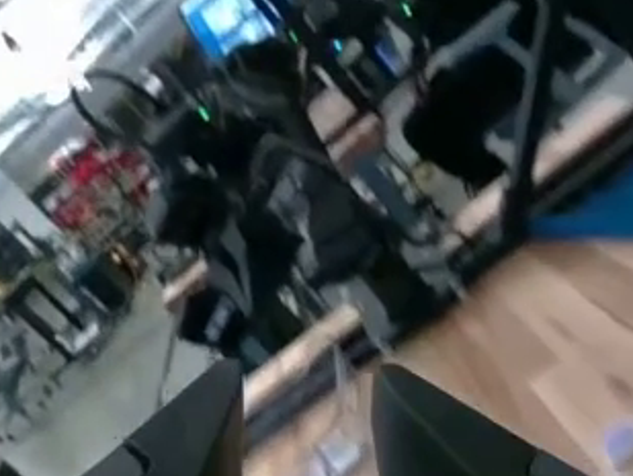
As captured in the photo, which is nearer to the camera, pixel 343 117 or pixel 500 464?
pixel 500 464

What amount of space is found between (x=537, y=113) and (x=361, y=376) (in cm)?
34.5

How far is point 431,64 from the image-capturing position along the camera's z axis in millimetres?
2066

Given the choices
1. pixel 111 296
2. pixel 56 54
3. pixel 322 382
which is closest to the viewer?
pixel 322 382

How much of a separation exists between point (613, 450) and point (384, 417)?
43.8 centimetres

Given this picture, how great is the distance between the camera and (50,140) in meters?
5.499

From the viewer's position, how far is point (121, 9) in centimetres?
511.9

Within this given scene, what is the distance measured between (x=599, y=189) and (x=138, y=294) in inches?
217.96

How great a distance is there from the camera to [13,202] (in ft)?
17.864

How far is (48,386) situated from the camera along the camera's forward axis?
5554 mm

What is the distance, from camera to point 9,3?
4917 mm

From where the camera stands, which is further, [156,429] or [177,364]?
[177,364]

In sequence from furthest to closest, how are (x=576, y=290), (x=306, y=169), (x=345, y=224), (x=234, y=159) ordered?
(x=345, y=224)
(x=576, y=290)
(x=234, y=159)
(x=306, y=169)

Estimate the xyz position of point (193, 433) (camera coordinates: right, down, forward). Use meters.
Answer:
(-0.015, 0.023, 0.077)

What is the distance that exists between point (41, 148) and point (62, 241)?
798 mm

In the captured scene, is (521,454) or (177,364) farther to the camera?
(177,364)

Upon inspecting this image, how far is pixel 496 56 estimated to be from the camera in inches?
79.33

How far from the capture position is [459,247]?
0.816m

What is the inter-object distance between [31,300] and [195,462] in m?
5.995

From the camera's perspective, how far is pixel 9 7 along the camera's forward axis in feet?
16.277

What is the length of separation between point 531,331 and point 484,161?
5.464 ft

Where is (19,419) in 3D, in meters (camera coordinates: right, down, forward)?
(-2.504, 1.525, 5.266)

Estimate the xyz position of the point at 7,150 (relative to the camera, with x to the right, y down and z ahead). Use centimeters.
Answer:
(-259.9, -73.2, 539.3)
